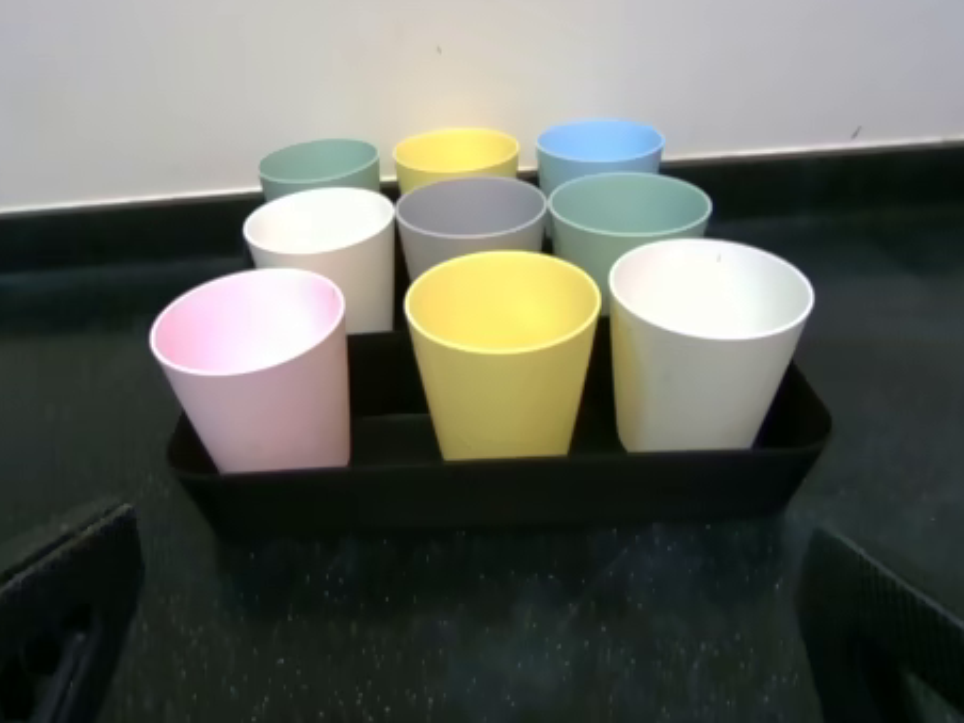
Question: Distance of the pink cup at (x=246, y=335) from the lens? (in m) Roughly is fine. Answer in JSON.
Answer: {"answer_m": 0.32}

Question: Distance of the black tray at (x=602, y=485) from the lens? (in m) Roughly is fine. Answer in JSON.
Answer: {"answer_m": 0.28}

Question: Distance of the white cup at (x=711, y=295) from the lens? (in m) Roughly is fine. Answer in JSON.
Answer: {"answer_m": 0.32}

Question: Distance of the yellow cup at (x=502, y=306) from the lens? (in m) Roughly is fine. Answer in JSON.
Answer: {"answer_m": 0.32}

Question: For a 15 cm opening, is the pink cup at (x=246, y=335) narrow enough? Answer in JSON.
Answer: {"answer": true}

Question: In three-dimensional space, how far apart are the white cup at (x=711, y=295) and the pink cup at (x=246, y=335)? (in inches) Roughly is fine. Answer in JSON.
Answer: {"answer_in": 8}

